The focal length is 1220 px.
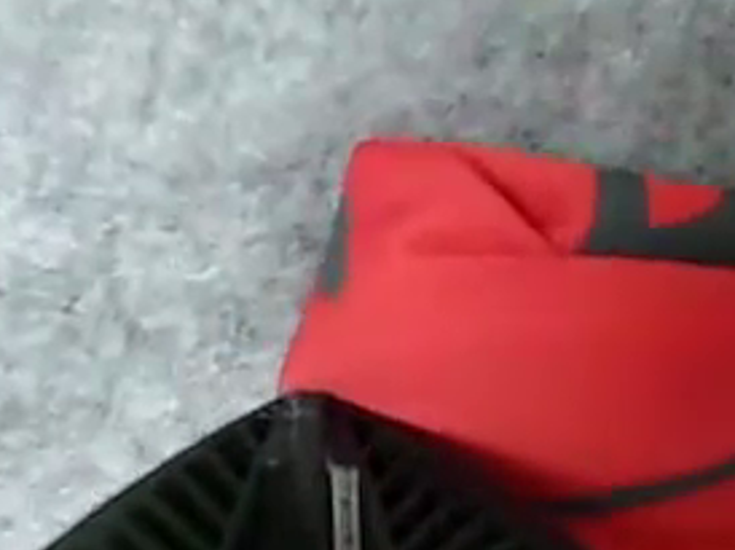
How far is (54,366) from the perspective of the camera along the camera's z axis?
0.420ft

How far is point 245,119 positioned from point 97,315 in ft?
0.088

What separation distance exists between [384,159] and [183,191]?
0.80 inches

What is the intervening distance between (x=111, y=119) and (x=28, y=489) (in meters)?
0.045

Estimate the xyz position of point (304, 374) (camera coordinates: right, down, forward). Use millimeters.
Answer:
(-6, 10, 123)

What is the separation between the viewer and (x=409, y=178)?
11.3cm

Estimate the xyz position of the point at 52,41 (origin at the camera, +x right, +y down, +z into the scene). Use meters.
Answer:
(-0.029, -0.022, 0.112)

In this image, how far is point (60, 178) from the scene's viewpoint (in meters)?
0.118

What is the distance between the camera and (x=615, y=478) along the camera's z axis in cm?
12.1

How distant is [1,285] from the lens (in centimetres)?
12.4

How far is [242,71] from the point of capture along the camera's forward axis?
11.3cm

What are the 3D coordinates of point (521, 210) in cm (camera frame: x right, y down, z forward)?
(1.4, -0.6, 11.2)

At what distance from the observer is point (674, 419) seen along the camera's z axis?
4.63 inches

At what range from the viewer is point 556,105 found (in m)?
0.114

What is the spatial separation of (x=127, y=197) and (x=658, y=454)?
0.189 ft

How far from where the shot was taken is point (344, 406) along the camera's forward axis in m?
0.123
